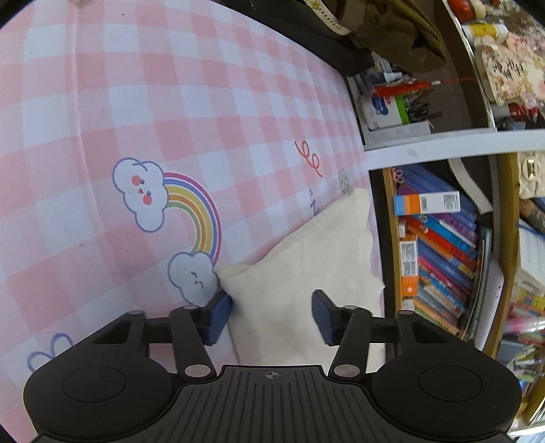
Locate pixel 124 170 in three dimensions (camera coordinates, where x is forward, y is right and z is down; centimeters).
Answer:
(11.3, -7.8, -3.3)

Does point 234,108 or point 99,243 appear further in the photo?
point 234,108

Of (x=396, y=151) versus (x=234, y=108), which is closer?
(x=234, y=108)

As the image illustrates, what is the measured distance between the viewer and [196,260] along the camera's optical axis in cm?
14.9

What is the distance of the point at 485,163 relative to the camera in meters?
0.437

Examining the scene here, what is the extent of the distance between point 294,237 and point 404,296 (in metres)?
0.484

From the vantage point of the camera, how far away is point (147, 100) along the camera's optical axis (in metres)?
0.122

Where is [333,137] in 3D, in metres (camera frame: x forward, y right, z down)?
(0.343, 0.088, -0.140)

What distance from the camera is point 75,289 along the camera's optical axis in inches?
3.51

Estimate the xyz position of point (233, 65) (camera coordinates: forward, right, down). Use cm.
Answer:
(18.2, -3.4, -14.5)

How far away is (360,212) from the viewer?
0.355 m

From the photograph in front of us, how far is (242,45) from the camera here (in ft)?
0.624

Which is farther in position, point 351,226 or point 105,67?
point 351,226

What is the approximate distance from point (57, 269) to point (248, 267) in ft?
0.408

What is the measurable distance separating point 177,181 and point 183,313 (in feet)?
0.266

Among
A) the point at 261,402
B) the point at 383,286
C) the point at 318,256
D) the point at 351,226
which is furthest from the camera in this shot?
the point at 383,286

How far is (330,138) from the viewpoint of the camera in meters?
0.334

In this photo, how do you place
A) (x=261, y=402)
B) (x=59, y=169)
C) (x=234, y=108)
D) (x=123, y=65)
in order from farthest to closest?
1. (x=234, y=108)
2. (x=123, y=65)
3. (x=59, y=169)
4. (x=261, y=402)

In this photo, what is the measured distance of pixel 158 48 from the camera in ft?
0.402

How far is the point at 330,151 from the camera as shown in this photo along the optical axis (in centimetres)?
32.5

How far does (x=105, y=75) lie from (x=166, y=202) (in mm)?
86

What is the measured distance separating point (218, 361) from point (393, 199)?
462 millimetres

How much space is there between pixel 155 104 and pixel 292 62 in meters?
0.215
